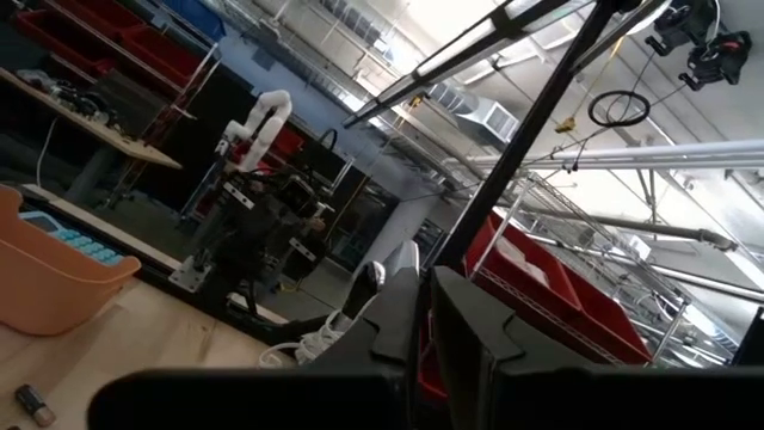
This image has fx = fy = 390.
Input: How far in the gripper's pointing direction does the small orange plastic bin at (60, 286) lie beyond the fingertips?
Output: 24.5 centimetres.
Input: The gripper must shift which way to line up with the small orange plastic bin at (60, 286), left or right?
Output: Left.
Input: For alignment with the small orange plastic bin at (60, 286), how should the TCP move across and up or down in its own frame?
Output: 34.2 centimetres left, then 14.3 centimetres down.
